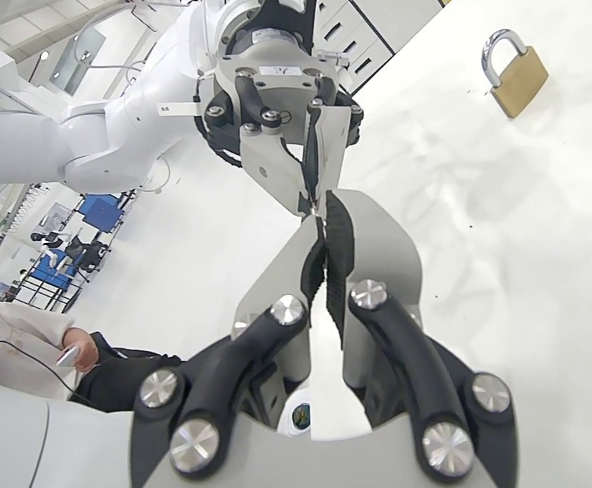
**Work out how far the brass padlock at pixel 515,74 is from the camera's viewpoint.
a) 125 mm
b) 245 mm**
b) 245 mm

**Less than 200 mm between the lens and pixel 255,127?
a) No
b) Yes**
b) Yes

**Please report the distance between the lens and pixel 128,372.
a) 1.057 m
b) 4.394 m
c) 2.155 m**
a) 1.057 m

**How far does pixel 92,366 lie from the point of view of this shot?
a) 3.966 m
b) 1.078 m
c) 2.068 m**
b) 1.078 m

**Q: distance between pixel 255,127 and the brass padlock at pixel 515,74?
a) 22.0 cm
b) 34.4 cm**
a) 22.0 cm

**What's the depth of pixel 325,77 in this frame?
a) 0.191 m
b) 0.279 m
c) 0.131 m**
a) 0.191 m

